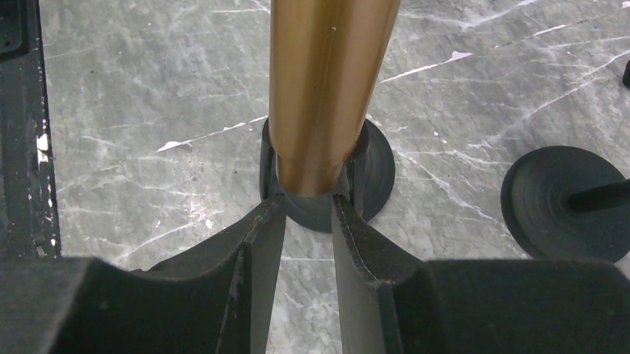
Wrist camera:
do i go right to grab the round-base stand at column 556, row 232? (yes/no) Yes
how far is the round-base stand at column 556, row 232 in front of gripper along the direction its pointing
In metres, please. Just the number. 0.059
